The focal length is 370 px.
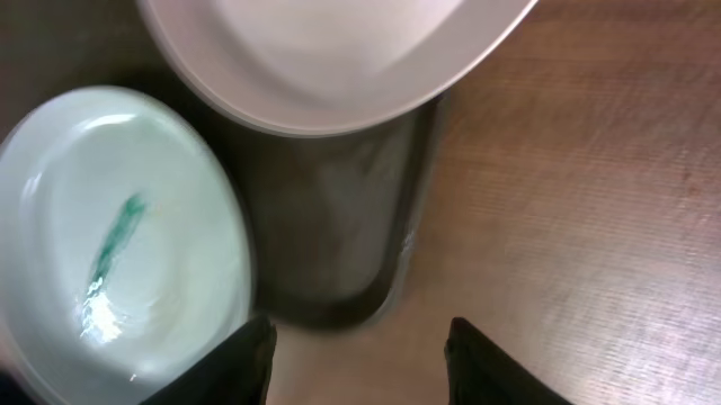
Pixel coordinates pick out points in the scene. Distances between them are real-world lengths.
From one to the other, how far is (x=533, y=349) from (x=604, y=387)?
32 mm

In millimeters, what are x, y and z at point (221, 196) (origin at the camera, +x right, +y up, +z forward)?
(-70, 2, 187)

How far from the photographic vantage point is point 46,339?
0.800 ft

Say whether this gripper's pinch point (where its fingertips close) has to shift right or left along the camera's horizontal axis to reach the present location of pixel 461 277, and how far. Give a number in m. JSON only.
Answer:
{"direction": "right", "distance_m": 0.048}

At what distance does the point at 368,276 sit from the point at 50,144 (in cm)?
21.1

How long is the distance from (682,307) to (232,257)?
199 millimetres

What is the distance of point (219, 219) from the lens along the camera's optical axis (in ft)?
0.626

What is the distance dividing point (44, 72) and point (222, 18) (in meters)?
0.139

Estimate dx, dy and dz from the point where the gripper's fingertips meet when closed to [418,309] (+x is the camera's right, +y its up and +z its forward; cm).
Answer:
(3.0, -1.8, 8.3)

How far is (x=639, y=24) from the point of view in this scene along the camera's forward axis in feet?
0.411

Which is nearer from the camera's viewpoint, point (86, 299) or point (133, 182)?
point (133, 182)

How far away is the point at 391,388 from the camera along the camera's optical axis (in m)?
0.194

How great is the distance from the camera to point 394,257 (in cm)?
17.5

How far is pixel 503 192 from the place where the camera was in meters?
0.152

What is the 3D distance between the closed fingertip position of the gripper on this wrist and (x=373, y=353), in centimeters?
10.8

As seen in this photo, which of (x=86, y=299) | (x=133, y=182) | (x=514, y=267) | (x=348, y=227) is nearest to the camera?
(x=514, y=267)

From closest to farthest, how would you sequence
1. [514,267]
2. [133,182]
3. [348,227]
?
[514,267] → [348,227] → [133,182]

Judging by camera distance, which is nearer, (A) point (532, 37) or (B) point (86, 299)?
(A) point (532, 37)

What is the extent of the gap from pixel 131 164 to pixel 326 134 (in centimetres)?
12.0

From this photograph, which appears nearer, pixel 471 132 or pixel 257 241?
pixel 471 132

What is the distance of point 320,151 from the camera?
0.176m

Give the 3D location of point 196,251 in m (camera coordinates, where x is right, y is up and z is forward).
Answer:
(-0.089, -0.028, 0.202)

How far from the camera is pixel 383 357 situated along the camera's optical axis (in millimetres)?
190

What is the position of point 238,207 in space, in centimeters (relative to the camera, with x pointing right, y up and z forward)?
(-6.2, -0.3, 19.1)

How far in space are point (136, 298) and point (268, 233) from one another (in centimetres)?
10.6

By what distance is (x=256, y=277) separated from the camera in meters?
0.204

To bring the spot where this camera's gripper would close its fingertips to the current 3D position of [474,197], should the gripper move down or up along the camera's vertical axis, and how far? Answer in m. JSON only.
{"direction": "up", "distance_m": 0.036}
